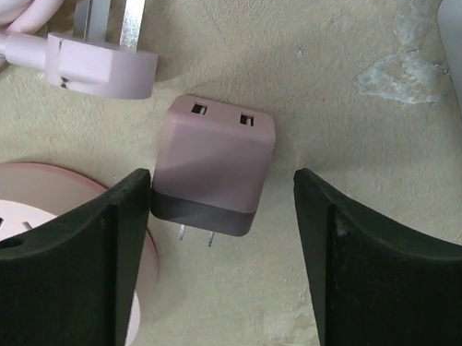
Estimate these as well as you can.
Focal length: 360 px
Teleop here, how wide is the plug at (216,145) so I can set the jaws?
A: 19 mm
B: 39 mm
B
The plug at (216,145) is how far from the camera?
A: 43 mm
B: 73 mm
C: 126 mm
C
